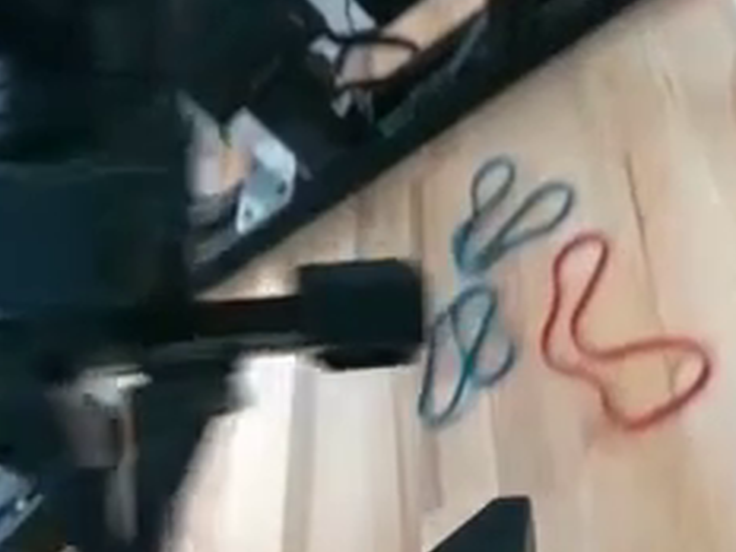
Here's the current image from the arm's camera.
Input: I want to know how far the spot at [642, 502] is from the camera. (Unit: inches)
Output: 14.8
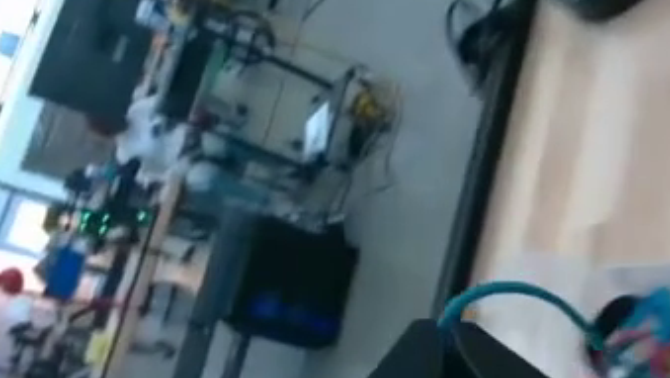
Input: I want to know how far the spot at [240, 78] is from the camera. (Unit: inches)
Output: 164.4
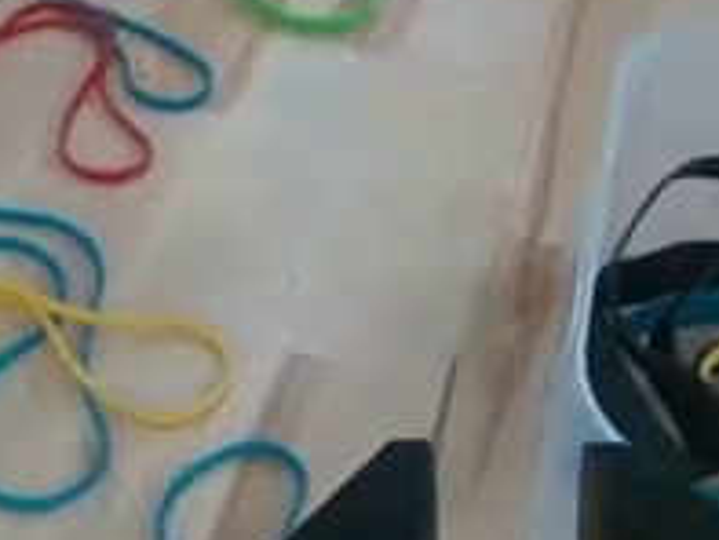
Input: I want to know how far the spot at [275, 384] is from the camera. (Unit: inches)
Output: 12.3
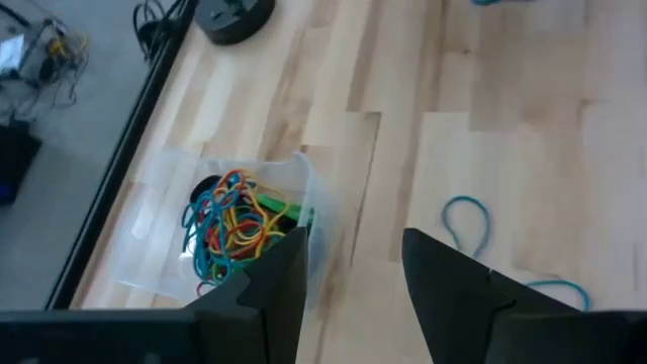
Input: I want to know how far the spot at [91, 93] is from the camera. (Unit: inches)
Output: 88.2
